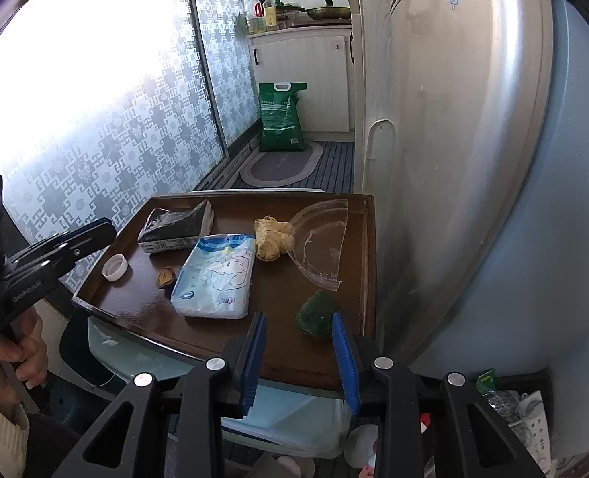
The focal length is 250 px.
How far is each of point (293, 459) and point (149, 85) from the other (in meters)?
1.05

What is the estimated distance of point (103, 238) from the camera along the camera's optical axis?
15.3 cm

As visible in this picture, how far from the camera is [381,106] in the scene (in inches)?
17.47

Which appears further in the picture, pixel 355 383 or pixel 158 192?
pixel 158 192

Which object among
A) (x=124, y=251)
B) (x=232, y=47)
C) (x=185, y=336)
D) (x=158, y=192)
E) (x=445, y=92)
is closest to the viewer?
(x=445, y=92)

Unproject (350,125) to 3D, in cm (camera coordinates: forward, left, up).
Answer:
(131.5, -32.6, 67.1)

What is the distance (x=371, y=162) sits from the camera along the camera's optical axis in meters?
0.54

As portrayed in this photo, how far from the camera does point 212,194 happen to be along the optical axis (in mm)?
261

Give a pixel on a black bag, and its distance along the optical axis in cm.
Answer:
[177,227], 21.5 cm

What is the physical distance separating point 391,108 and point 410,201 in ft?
1.07

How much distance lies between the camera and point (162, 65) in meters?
0.59

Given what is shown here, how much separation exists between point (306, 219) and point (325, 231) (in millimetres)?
19

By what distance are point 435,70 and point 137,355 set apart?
313mm

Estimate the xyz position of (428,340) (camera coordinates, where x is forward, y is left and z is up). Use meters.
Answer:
(0.219, -0.142, -0.106)

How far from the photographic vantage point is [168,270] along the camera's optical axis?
0.20 m

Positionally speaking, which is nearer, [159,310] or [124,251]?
[159,310]

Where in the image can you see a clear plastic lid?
(324, 243)

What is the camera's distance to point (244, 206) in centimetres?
25.4

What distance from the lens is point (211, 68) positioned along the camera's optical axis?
0.90 metres

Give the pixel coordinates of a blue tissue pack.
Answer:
(217,275)
